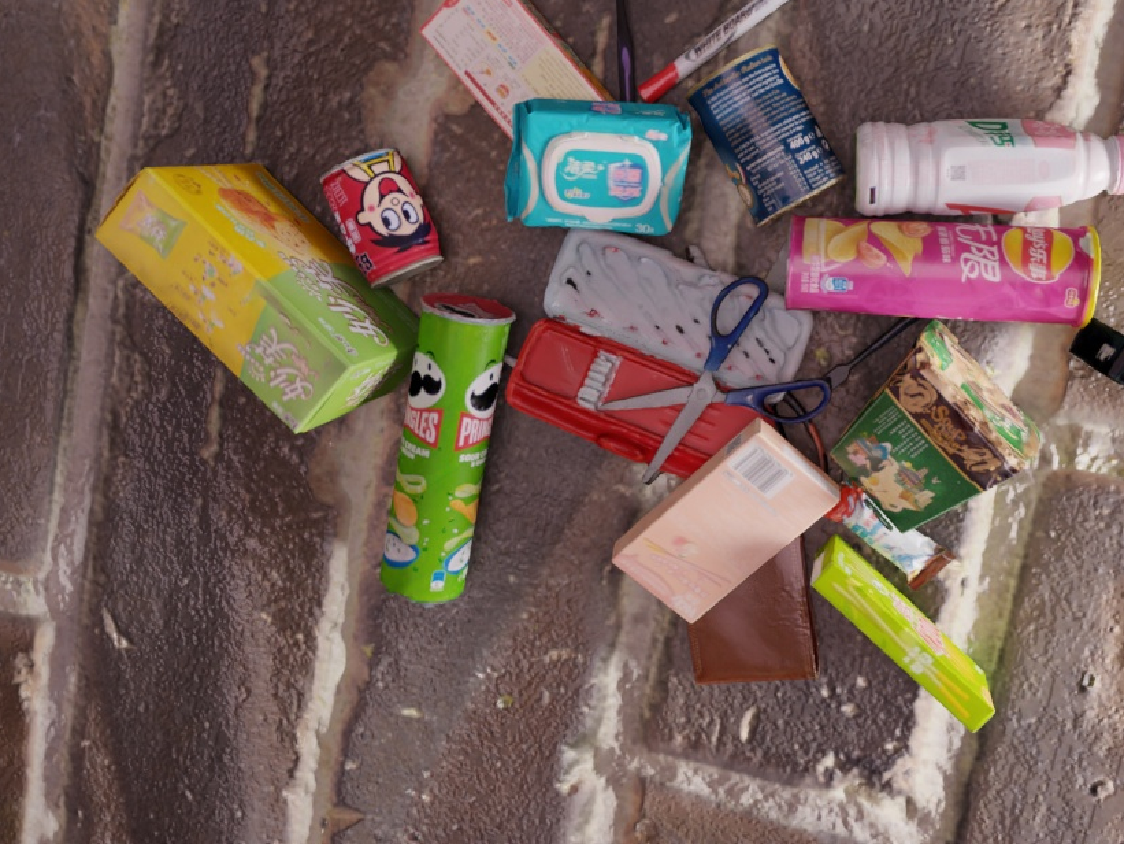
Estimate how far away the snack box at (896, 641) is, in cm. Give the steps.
Edges: (819, 555), (993, 715)
Physical size parallel to the image plane ≈ 17.5 cm
Size in the image = √((993 − 819)² + (715 − 555)²) = 236 px
Focal length ≈ 1260 px
Distance from the camera = focal length × physical size / size in the image = 1260 × 17.5 / 236 = 93.4 cm
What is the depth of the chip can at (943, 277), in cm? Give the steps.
Edges: (786, 263), (1100, 277)
Physical size parallel to the image plane ≈ 22.2 cm
Size in the image = √((1100 − 786)² + (277 − 263)²) = 314 px
Distance from the camera = focal length × physical size / size in the image = 1260 × 22.2 / 314 = 89.1 cm
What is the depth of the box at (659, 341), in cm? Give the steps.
Edges: (549, 277), (795, 378)
Physical size parallel to the image plane ≈ 20.0 cm
Size in the image = √((795 − 549)² + (378 − 277)²) = 266 px
Distance from the camera = focal length × physical size / size in the image = 1260 × 20.0 / 266 = 94.7 cm
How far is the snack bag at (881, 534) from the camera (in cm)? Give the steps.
Edges: (840, 490), (946, 565)
Physical size parallel to the image plane ≈ 9.8 cm
Size in the image = √((946 − 840)² + (565 − 490)²) = 130 px
Distance from the camera = focal length × physical size / size in the image = 1260 × 9.8 / 130 = 95.0 cm
